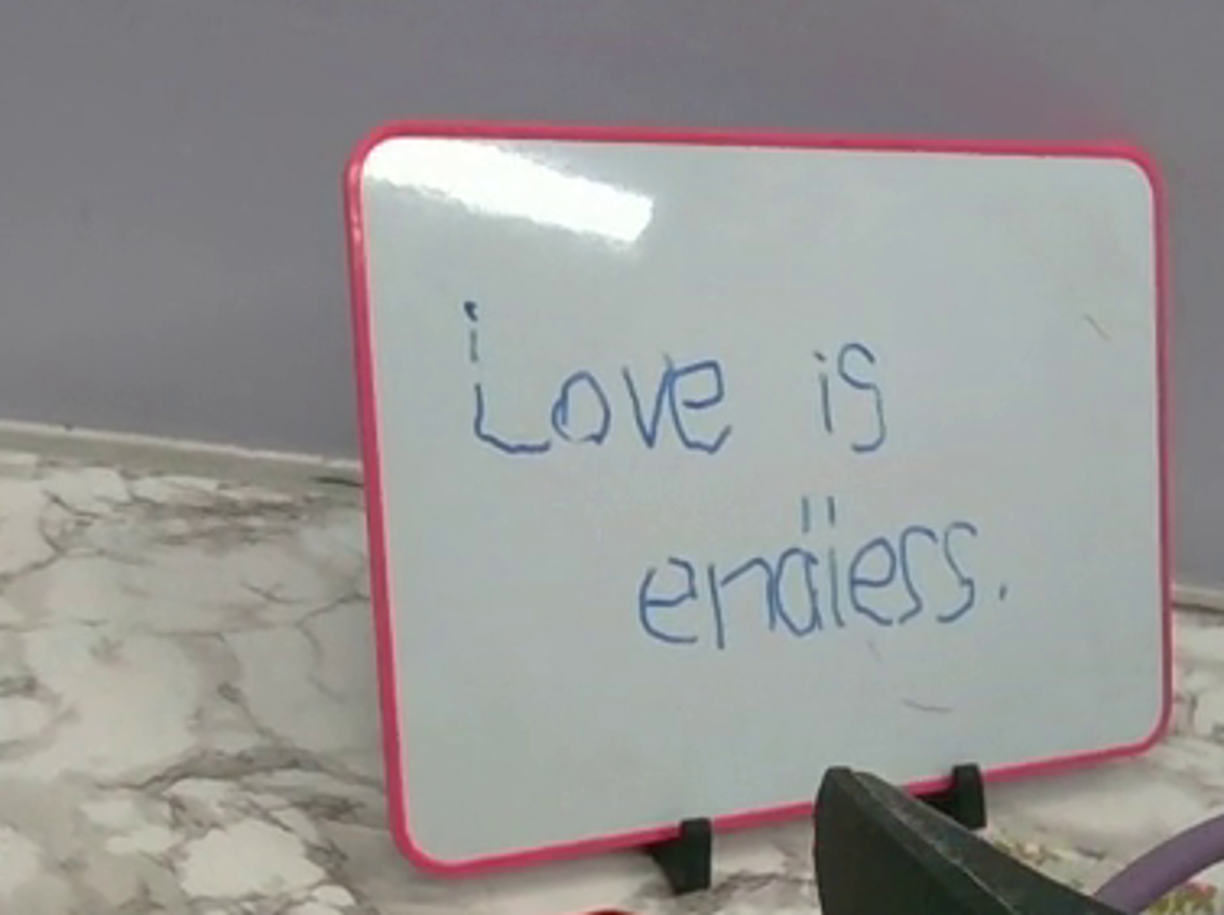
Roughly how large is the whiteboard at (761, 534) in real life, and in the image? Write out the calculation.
Real size ≈ 29.9 cm
Edge pixels: (752, 135), (769, 823)
Apparent size = sqrt((769 - 752)^2 + (823 - 135)^2) = 688 px
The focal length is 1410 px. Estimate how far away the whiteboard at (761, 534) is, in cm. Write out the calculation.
Distance from the camera = focal length * real size / apparent size = 1410 * 29.9 / 688 = 61.3 cm
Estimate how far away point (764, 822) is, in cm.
62.8
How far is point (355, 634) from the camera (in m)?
0.690
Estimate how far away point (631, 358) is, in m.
0.586
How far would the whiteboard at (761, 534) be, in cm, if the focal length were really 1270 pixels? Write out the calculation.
Distance from the camera = focal length * real size / apparent size = 1270 * 29.9 / 688 = 55.2 cm
